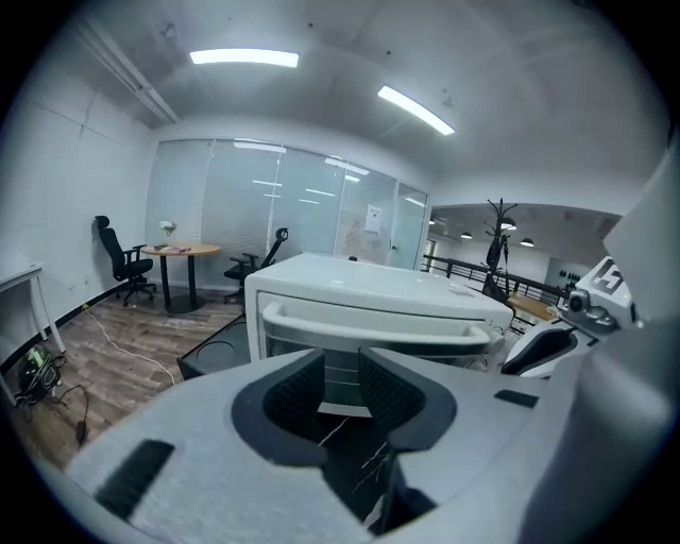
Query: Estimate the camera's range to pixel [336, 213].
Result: 2694mm
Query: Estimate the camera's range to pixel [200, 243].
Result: 2013mm
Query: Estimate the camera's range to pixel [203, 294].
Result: 2037mm
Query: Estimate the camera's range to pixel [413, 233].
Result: 3450mm
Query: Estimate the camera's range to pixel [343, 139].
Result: 2405mm
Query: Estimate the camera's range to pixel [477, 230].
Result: 3639mm
